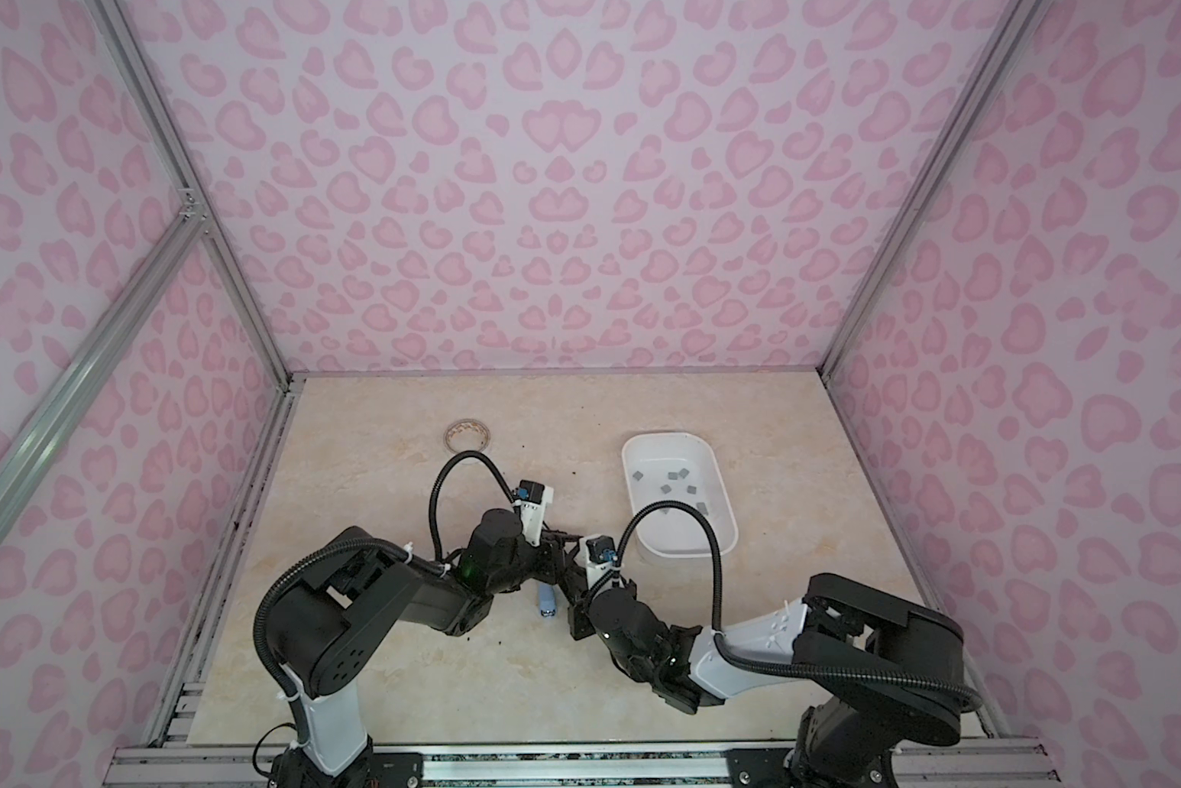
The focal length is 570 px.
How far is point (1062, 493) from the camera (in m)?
0.75
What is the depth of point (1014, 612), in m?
0.82
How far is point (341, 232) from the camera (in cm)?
101.6
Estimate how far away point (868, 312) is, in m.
1.12
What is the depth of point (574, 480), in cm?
106.1
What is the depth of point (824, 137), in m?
0.90
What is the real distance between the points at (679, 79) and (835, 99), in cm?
24.0
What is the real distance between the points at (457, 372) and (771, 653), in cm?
88.3
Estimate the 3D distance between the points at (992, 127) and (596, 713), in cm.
102.1
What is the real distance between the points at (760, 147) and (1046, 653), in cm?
83.0
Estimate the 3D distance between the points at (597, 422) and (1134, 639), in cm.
77.8
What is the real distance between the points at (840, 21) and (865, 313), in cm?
52.9
